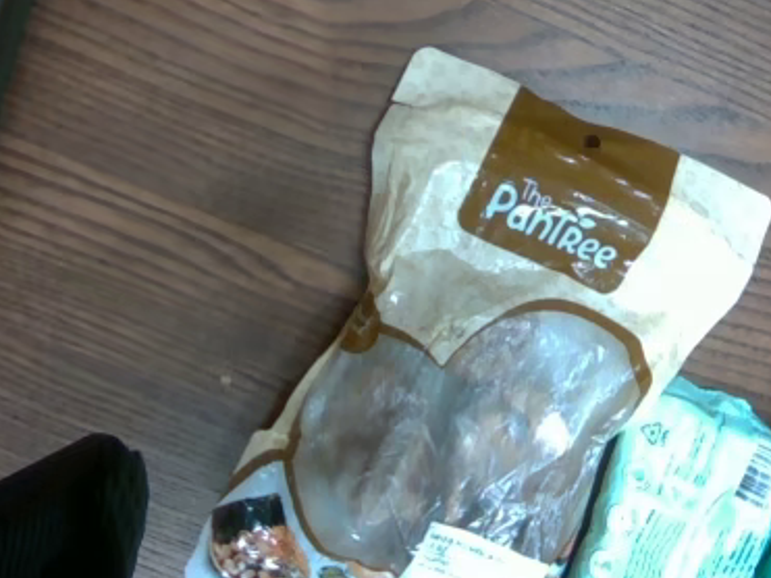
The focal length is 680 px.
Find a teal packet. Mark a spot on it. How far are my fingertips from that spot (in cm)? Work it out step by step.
Where the fingertips would meet: at (456, 475), depth ~ 9.5 cm
Teal packet: at (699, 475), depth ~ 27.0 cm
Ahead = object depth - fingertip depth = 27.0 - 9.5 = 17.5 cm
Right of the fingertips ~ 9.6 cm
Down from the fingertips ~ 6.2 cm
Straight-line distance = sqrt(ahead**2 + right**2 + down**2) = sqrt(17.5**2 + 9.6**2 + 6.2**2) = 20.9 cm
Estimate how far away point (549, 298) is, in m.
0.25
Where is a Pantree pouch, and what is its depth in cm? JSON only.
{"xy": [560, 242], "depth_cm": 25.1}
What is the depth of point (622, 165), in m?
0.26
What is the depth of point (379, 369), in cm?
24.0
